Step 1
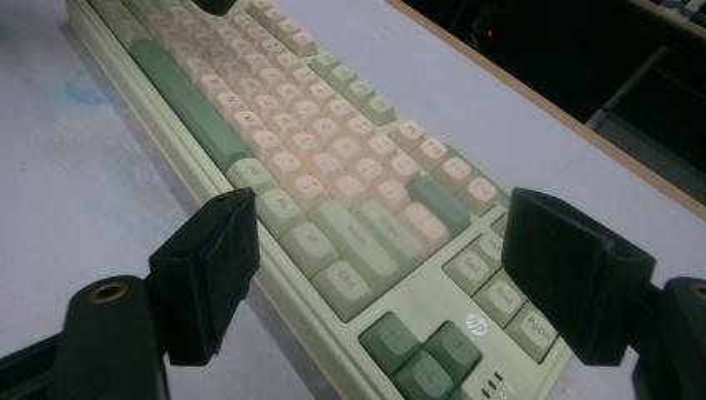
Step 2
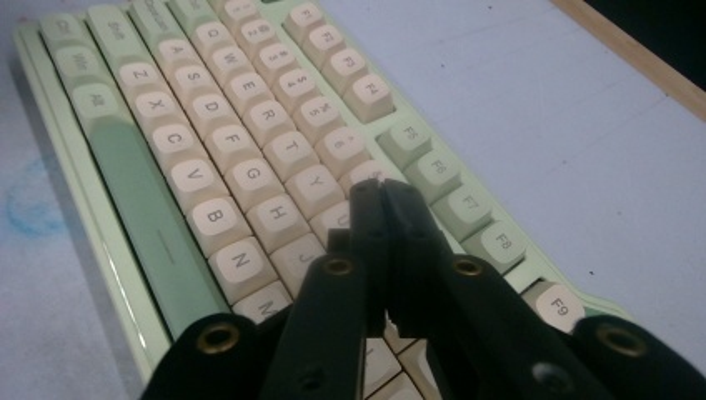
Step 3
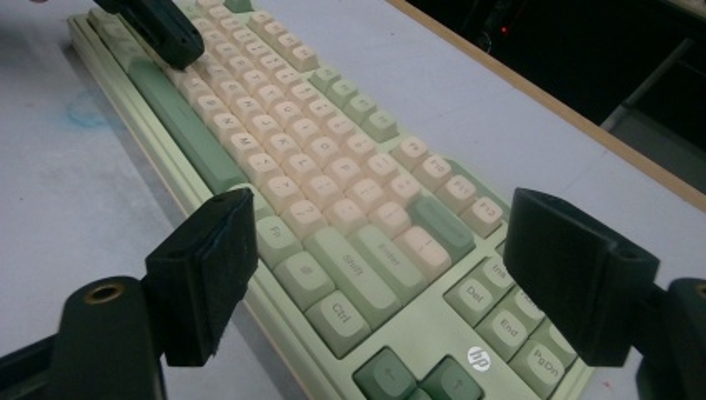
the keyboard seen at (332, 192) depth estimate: 18.6 cm
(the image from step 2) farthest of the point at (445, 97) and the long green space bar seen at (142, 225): The point at (445, 97)
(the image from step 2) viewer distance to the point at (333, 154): 14.4 cm
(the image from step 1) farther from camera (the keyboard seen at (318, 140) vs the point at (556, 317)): The keyboard seen at (318, 140)
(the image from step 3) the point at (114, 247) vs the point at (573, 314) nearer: The point at (573, 314)
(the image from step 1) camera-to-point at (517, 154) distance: 32.6 cm
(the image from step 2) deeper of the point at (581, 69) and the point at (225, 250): The point at (581, 69)
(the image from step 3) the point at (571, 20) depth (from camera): 148.6 cm
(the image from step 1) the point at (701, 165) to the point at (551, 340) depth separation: 113.1 cm
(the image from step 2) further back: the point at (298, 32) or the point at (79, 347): The point at (298, 32)
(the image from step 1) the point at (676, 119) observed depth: 128.2 cm
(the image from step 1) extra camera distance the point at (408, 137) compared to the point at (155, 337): 16.8 cm
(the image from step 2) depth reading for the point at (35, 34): 16.0 cm
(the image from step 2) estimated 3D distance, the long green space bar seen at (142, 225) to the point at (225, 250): 2.9 cm
